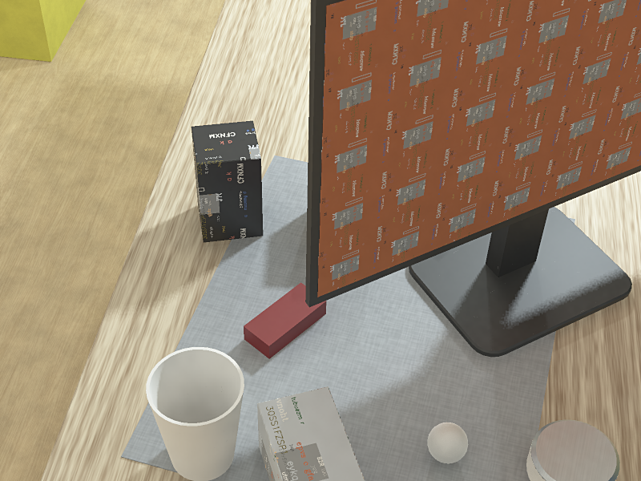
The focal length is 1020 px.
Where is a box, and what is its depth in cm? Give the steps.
Pixel: (228, 180)
Edge pixels: (224, 124), (234, 238)
Apparent span = sqrt((234 - 224)^2 + (238 - 124)^2) = 114 px
Actual span: about 13.8 cm
Distance from the camera = focal length * actual span / apparent span = 1020 * 13.8 / 114 = 123.5 cm
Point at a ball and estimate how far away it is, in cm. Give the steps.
Pixel: (447, 442)
Edge pixels: (427, 442), (467, 442)
Apparent span = 467 - 427 = 40 px
Actual span: about 3.9 cm
Distance from the camera = focal length * actual span / apparent span = 1020 * 3.9 / 40 = 99.5 cm
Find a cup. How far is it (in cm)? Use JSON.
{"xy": [197, 399], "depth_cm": 100.4}
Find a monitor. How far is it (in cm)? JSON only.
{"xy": [470, 154], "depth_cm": 98.2}
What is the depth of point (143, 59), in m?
2.528
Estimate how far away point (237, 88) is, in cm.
143.8
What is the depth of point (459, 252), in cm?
120.4
